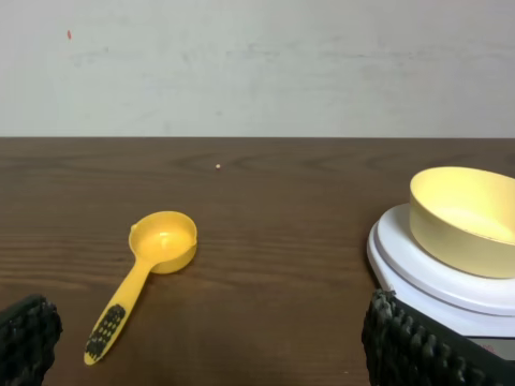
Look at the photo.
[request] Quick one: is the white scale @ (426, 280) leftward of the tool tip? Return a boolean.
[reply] False
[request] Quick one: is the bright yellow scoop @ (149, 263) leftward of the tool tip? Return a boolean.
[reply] True
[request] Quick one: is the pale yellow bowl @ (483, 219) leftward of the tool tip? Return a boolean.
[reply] False
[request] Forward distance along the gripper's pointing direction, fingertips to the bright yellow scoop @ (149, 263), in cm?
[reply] The bright yellow scoop @ (149, 263) is 18.4 cm ahead.
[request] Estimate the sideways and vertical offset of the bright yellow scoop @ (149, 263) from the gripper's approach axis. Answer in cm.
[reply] The sideways and vertical offset from the gripper's axis to the bright yellow scoop @ (149, 263) is 5.7 cm to the left and 12.3 cm down.
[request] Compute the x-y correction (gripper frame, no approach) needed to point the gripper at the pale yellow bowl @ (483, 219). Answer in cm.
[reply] To line the gripper up with the pale yellow bowl @ (483, 219) in its own frame, it should move 25.7 cm to the right and 9.5 cm down.
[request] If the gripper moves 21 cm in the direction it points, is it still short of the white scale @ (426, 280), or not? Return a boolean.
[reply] False
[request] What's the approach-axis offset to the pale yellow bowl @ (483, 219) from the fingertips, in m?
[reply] Looks like 0.214 m.
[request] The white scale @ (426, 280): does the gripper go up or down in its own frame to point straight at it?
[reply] To aim directly at the white scale @ (426, 280), the end effector must shift, in its own frame, down.
